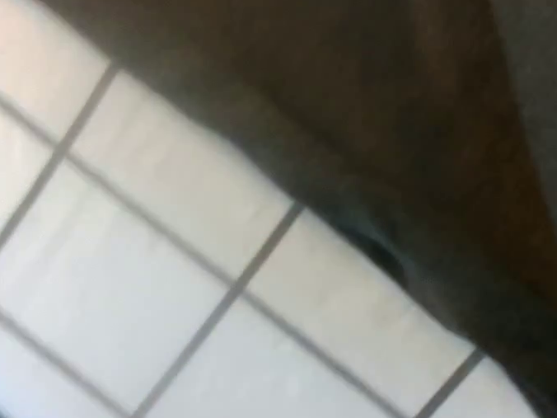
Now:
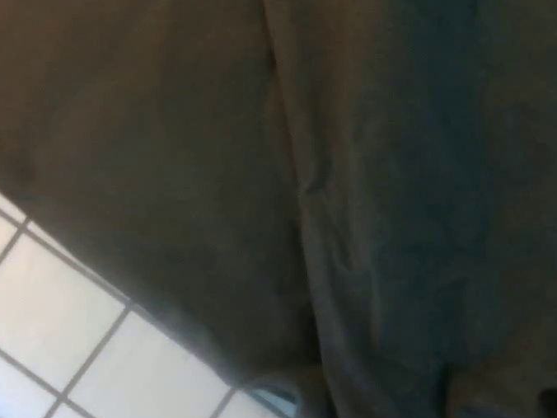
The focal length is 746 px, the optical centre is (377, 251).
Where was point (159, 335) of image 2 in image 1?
[107, 201]
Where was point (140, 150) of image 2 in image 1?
out of view
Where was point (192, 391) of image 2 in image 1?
[161, 296]
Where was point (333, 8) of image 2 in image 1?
out of view
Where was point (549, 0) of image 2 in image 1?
out of view
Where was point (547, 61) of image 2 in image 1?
out of view
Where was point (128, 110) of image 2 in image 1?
out of view
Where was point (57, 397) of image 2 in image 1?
out of view
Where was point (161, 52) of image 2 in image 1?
out of view
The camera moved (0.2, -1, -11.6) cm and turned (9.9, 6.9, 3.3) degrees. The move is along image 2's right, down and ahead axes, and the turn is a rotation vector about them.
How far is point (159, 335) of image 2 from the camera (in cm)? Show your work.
Same point in image 1: (107, 201)
Lens distortion: small
Without the rotation = (107, 201) rotated by (-9.9, -6.9, -3.3) degrees = (0, 350)
Shift in x = 0 − 159 = -159 px
Pixels from centre = 0 − 377 = -377 px
Depth = (focal length × move right − pixels from centre × move ahead) ÷ shift = (746 × 0.2 − (-377) × (-11.6)) ÷ (-159) = (149.2 − 4373.2) ÷ (-159) = -4224 ÷ (-159) = 26.6 cm
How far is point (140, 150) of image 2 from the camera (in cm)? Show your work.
Same point in image 1: out of view, so can't triangulate
Depth by eye ≈ 26.3 cm
